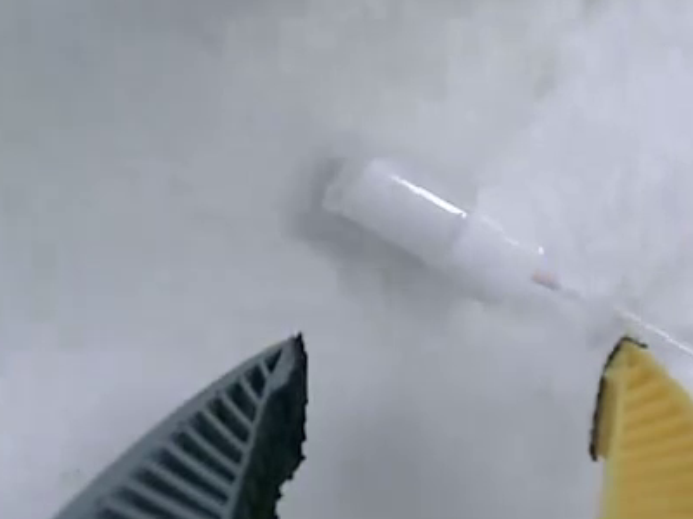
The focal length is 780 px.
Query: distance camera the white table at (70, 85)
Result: About 6.1 inches.
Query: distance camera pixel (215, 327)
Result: About 6.5 inches.
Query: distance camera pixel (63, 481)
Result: About 6.6 inches.
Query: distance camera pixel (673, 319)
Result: About 6.8 inches.
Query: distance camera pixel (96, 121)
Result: About 6.1 inches.
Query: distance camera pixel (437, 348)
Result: About 6.7 inches.
